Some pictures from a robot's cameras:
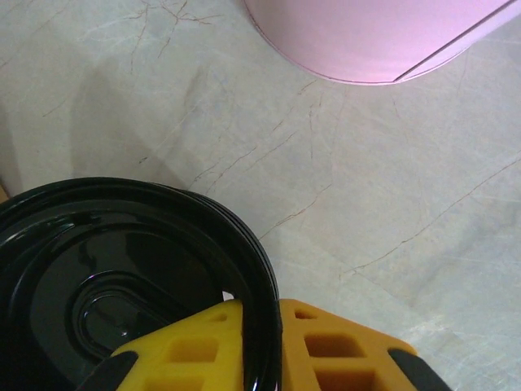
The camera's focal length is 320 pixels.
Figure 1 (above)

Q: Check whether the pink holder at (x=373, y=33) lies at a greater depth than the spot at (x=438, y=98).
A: no
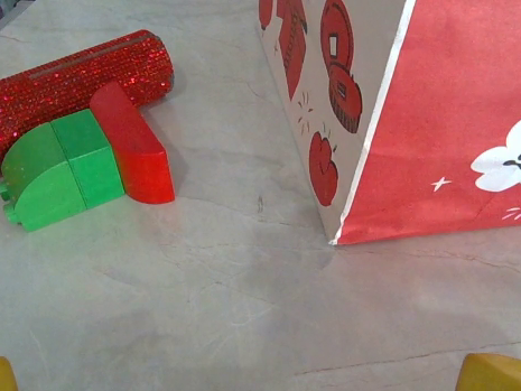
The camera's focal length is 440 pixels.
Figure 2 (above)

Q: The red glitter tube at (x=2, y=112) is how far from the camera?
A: 19.9 cm
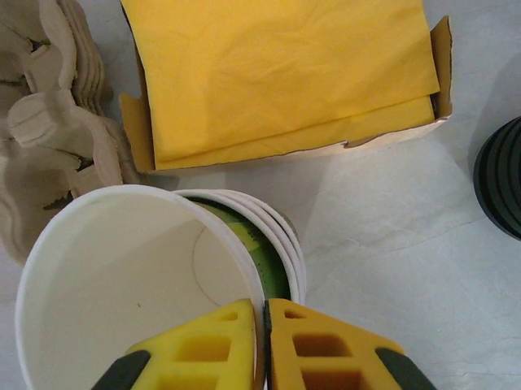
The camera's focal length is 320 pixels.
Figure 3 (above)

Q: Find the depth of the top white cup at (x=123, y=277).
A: 13.6 cm
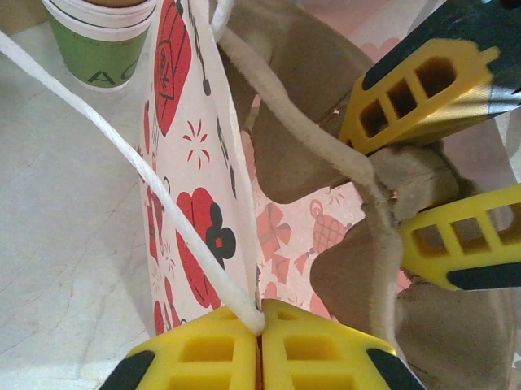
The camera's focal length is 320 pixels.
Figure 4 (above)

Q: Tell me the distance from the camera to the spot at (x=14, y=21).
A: 29.0 cm
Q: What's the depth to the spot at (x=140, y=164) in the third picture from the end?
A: 19.2 cm
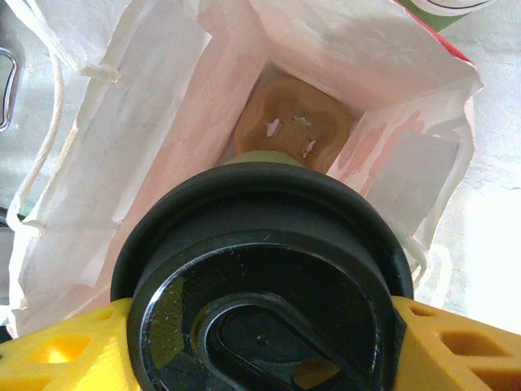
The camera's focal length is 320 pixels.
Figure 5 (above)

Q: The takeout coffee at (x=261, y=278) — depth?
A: 7.7 cm
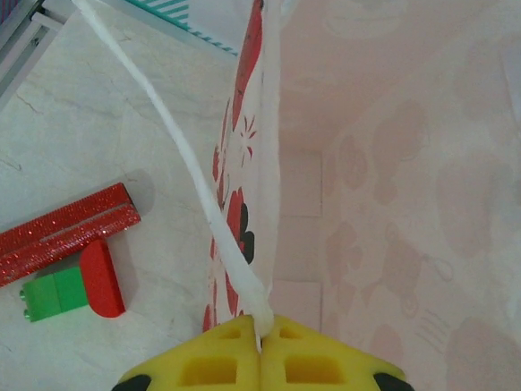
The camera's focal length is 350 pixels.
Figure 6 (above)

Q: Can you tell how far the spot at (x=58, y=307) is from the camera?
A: 26.4 cm
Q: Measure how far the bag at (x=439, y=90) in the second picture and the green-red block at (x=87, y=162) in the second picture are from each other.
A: 14.0 cm
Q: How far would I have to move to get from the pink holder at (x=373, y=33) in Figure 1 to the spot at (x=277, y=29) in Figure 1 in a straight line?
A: 4.4 cm
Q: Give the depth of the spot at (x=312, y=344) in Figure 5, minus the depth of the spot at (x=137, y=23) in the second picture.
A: -25.6 cm
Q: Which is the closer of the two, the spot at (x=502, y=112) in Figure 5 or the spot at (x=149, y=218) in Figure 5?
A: the spot at (x=149, y=218) in Figure 5
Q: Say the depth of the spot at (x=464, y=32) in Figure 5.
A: 32.5 cm
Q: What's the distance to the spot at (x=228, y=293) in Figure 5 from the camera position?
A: 7.8 cm
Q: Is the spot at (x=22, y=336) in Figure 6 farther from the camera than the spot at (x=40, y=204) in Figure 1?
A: yes
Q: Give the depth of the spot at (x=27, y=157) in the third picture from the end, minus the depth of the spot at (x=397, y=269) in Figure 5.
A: 19.3 cm
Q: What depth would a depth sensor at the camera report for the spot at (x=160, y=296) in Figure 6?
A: 31.0 cm
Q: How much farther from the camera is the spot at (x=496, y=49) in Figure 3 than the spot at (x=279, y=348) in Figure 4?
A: 16.4 cm
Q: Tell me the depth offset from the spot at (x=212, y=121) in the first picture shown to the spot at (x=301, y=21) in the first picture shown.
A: -4.2 cm
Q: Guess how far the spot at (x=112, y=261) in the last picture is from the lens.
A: 30.8 cm
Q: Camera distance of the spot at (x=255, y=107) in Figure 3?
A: 22.8 cm
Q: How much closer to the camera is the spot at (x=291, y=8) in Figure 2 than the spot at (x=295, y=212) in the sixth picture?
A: 10.7 cm
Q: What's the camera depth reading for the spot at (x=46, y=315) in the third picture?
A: 11.0 cm
